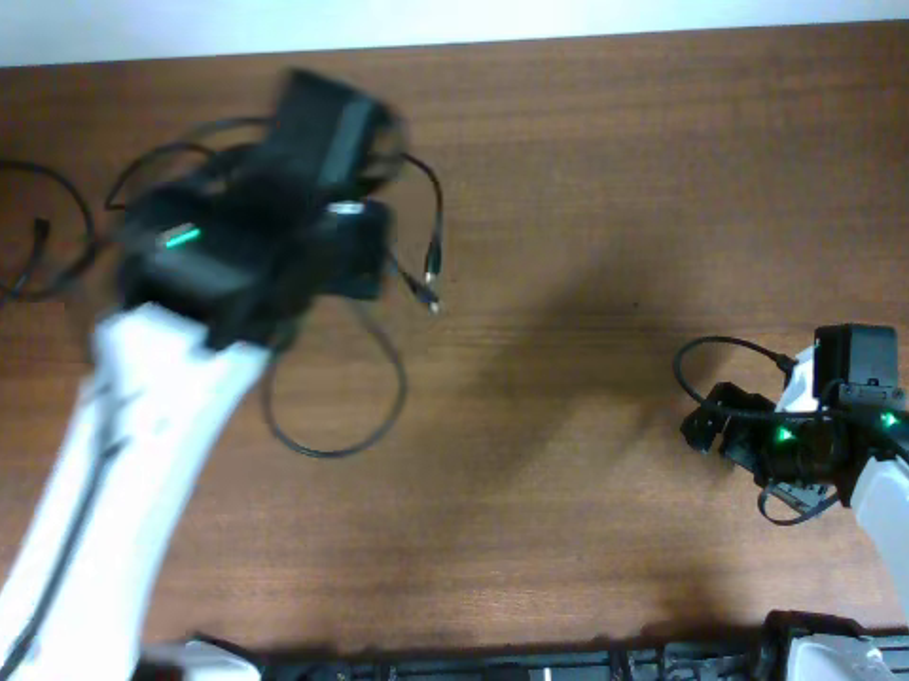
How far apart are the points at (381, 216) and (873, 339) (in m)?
0.387
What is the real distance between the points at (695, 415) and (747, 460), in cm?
8.3
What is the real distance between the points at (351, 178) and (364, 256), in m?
0.106
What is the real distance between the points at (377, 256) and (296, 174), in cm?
13.8
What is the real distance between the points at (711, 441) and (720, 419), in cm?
2.2
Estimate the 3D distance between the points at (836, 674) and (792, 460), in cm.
17.0
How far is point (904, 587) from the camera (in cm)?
52.7
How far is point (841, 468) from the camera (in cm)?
61.0
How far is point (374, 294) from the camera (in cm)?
57.9
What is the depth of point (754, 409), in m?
0.764
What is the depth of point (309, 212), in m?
0.444
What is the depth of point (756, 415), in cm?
76.4
